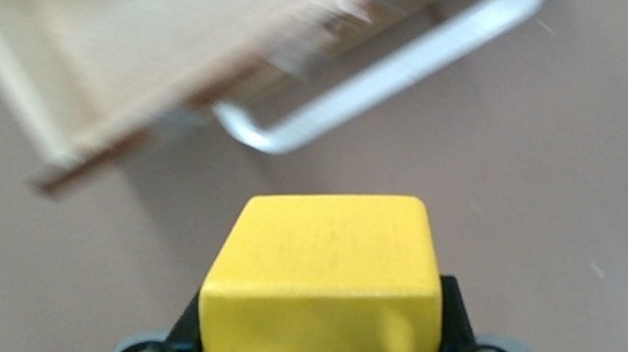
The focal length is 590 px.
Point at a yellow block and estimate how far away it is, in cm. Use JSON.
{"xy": [321, 292], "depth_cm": 11.8}
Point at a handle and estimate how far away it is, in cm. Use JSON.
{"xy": [516, 0], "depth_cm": 27.7}
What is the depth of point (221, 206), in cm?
44.7
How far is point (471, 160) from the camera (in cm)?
44.0
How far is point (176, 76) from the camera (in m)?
0.320
